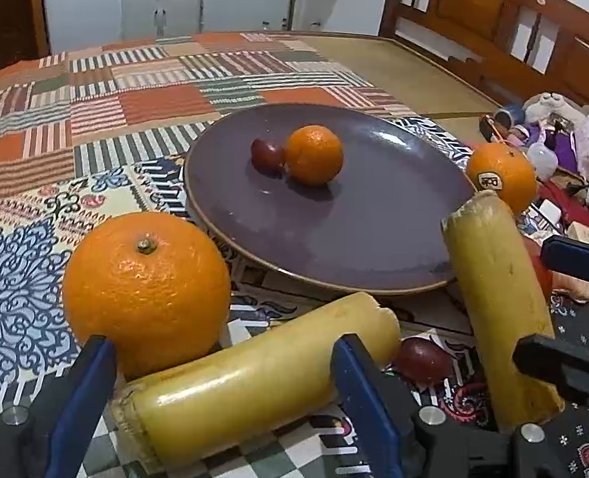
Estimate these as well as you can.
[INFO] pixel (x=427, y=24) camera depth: 135.4cm
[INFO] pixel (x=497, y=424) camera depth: 13.9cm
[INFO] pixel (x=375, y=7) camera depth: 157.9cm
